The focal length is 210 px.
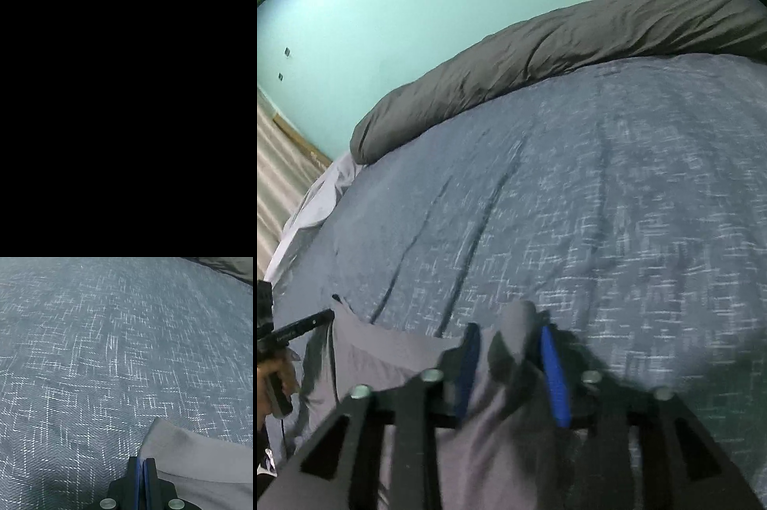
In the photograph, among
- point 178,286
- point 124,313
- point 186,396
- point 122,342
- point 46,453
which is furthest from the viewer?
point 178,286

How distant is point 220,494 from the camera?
11.9 cm

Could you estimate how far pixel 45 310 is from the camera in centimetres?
21.4

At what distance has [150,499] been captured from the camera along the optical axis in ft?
0.251

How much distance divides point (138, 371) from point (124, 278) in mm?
211

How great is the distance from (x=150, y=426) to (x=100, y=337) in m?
0.105

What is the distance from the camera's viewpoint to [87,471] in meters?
0.118

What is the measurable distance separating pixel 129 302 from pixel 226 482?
237 mm

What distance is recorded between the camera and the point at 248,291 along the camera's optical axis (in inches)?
21.66

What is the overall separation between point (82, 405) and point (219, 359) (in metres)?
0.173

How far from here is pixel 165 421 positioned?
147 millimetres

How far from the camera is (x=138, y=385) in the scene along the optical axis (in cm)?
17.5

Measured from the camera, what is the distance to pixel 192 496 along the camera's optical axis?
11.5 centimetres

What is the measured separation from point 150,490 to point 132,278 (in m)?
0.338

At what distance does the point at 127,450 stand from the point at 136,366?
0.268 feet

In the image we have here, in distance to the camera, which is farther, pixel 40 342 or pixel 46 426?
pixel 40 342

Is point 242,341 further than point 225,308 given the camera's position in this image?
No

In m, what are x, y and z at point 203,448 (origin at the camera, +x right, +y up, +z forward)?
(0.057, -0.048, 0.140)

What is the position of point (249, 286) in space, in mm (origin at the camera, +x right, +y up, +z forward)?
(429, 360, 581)

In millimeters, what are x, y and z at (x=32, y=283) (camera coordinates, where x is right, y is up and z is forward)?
(-137, 148, 252)

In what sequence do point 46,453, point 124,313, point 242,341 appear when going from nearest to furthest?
point 46,453 < point 124,313 < point 242,341

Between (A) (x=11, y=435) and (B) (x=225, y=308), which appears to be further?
(B) (x=225, y=308)

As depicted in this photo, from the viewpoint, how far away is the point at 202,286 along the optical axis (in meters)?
0.413
